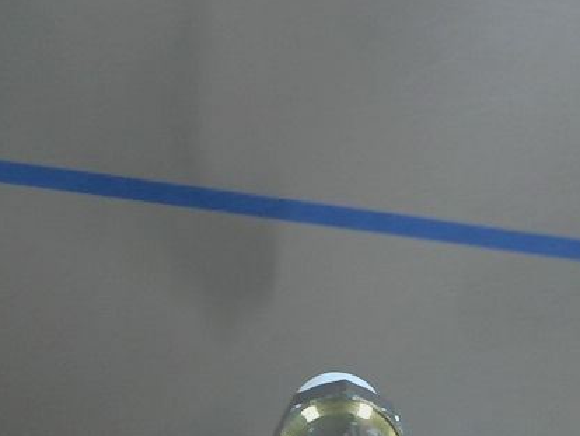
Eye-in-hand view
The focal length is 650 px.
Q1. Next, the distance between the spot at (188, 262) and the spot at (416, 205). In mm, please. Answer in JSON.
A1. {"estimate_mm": 112}

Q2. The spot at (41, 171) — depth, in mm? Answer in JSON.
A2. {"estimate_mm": 306}

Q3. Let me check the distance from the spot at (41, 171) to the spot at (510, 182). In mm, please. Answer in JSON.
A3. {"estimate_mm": 223}

